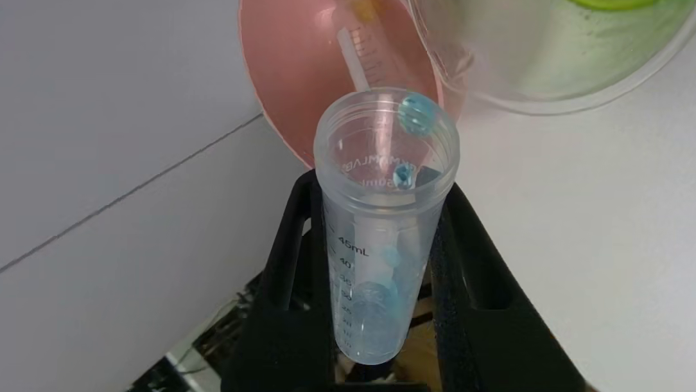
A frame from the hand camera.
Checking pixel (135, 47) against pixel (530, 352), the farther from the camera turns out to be pixel (135, 47).
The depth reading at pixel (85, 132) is 28.8 centimeters.
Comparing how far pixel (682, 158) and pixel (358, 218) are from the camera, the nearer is pixel (358, 218).
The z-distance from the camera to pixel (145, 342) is 56.1 centimeters.
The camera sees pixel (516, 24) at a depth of 22.8 centimeters.
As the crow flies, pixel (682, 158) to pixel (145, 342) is 61.0 centimeters.
